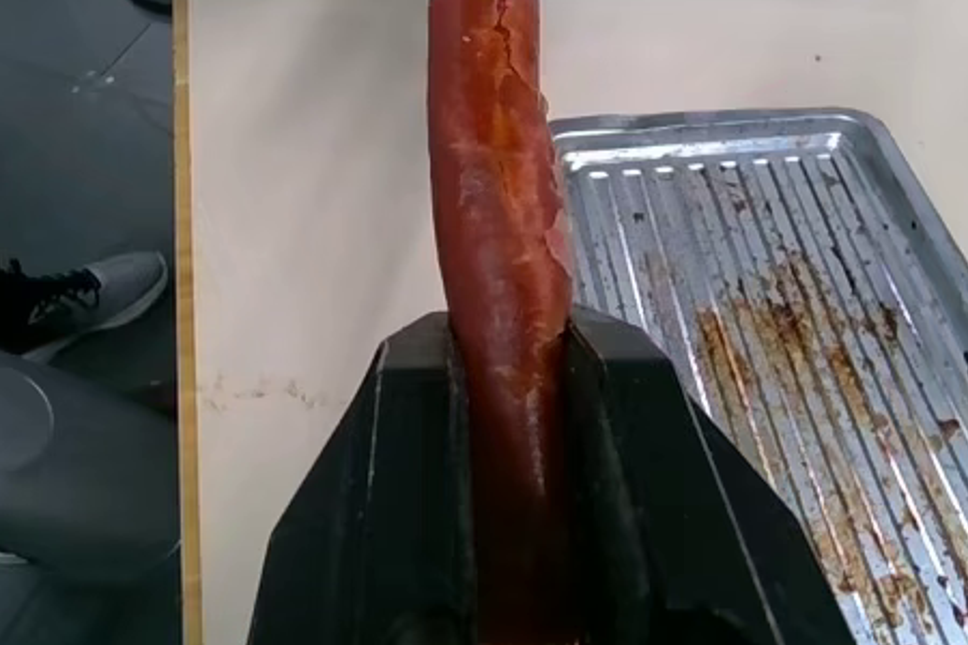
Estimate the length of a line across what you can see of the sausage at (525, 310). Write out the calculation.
True span ≈ 1.2 cm
Opposite edges: (450, 318), (570, 306)
Apparent span = √((570 − 450)² + (318 − 306)²) = 121 px
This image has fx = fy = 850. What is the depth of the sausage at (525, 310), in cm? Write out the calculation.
Depth = focal length × true span / apparent span = 850 × 1.2 / 121 = 8.4 cm
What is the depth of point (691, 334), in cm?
26.5
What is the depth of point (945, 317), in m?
0.264
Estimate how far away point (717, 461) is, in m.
0.067
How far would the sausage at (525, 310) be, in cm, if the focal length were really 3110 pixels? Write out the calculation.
Depth = focal length × true span / apparent span = 3110 × 1.2 / 121 = 30.8 cm
